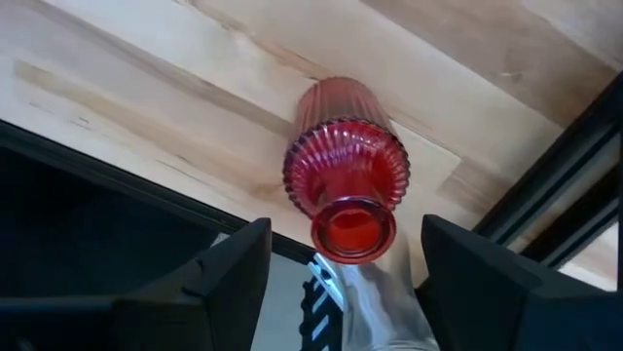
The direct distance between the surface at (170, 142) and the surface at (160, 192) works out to 4.8cm.
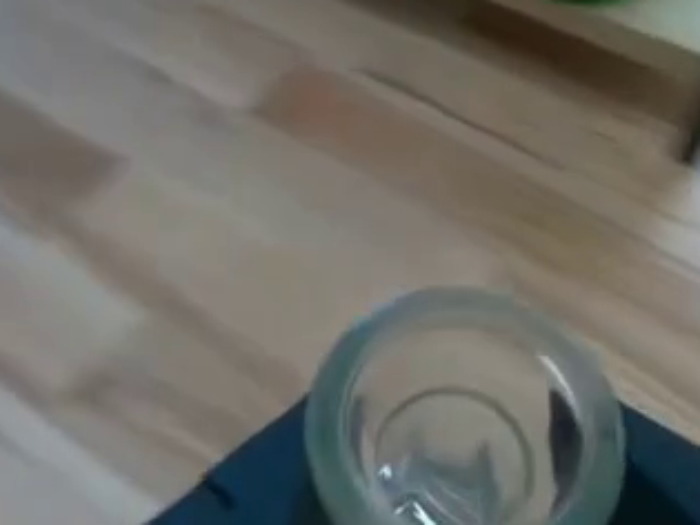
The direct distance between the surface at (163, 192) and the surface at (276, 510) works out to 21.3cm.
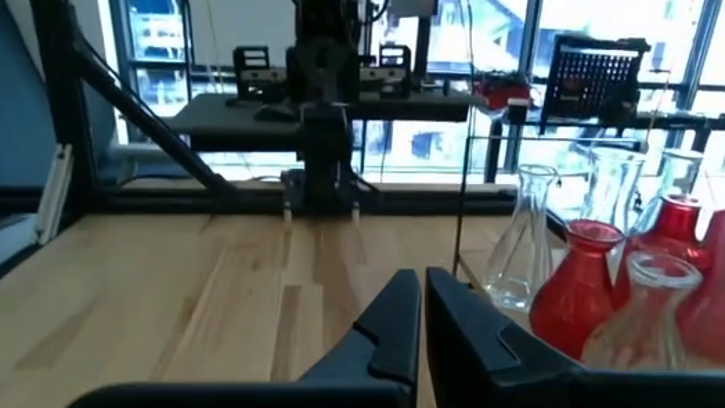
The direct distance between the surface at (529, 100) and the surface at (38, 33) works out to 237.9cm.
